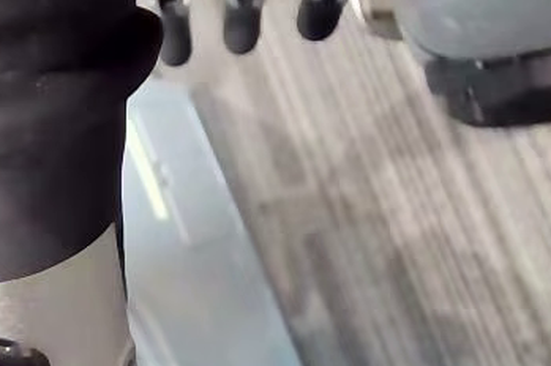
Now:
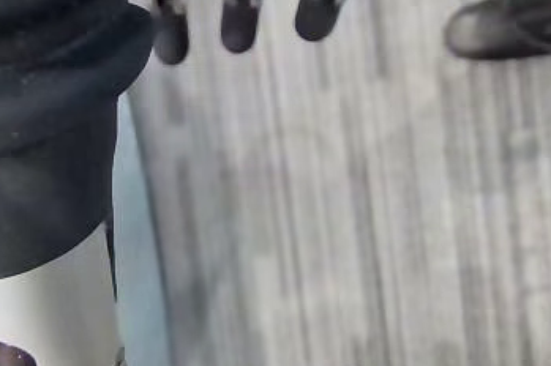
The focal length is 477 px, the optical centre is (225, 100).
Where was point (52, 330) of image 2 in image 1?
on the gripper
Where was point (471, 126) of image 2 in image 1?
out of view
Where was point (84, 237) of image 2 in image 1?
on the gripper
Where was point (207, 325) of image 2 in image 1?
out of view
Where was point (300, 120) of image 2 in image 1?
[495, 145]
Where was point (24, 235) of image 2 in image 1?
on the gripper
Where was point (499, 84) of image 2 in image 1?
out of view
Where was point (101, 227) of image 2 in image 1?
on the gripper
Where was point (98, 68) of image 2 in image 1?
on the gripper
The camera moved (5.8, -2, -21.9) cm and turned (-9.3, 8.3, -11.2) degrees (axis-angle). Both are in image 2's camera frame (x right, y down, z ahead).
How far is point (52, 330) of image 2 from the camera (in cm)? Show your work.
In image 1: it moves with the camera, so can't triangulate
Depth by eye: about 6.9 cm
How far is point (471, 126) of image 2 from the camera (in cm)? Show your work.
In image 1: out of view, so can't triangulate
Depth by eye: about 56.7 cm
